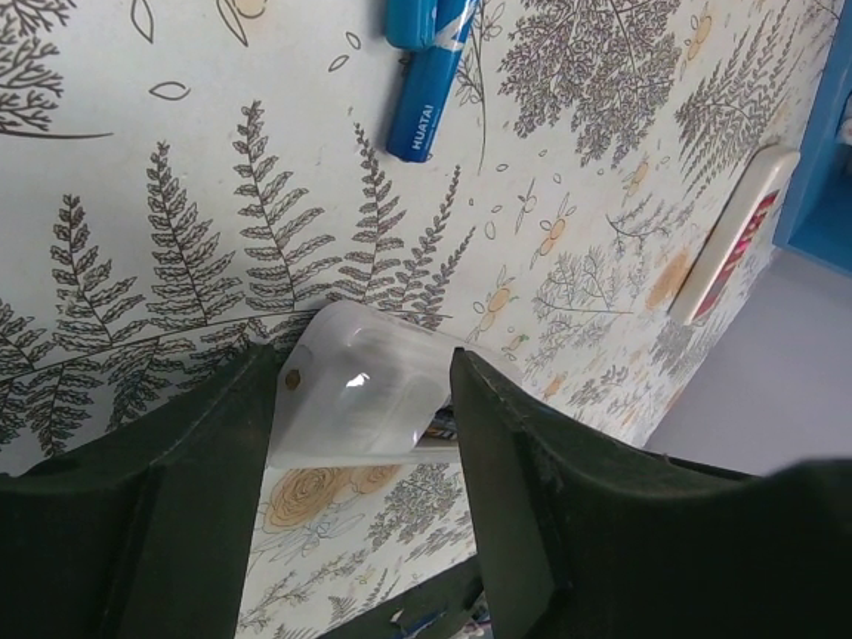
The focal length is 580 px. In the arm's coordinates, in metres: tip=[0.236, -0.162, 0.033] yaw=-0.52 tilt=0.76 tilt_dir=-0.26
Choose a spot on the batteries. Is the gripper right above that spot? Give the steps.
Batteries: pixel (423, 34)
Spot straight below the gripper: (358, 358)
Error right in the picture ≈ 0.023 m
Error up in the picture ≈ 0.074 m
Picture right, in the arm's axes = (cos(yaw), sin(yaw)) = (cos(-0.52), sin(-0.52)) = (0.868, -0.497)
Picture up, in the arm's axes = (-sin(yaw), cos(yaw)) = (0.497, 0.868)
Move = error right * picture right + error up * picture up = 0.023 * (0.868, -0.497) + 0.074 * (0.497, 0.868) = (0.057, 0.053) m
Target = tip + move = (0.236, -0.162) + (0.057, 0.053) = (0.293, -0.109) m
Length of the move = sqrt(0.057^2 + 0.053^2) = 0.078 m
Lined up (within 0.02 m)? 0.078 >= 0.02, so no
